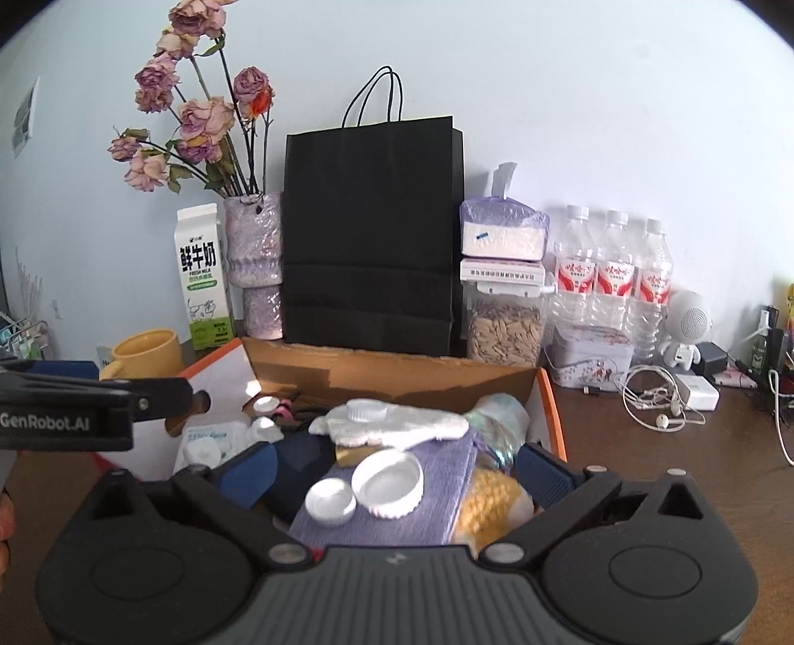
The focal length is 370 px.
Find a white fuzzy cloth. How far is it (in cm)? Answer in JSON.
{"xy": [397, 422], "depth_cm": 25.1}
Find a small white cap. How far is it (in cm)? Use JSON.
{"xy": [330, 502], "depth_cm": 19.5}
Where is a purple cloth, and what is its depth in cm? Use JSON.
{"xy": [442, 477], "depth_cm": 20.9}
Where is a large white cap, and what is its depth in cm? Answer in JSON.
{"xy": [388, 484], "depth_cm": 21.0}
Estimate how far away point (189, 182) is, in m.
0.634
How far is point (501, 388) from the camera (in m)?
0.339
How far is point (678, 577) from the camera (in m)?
0.039
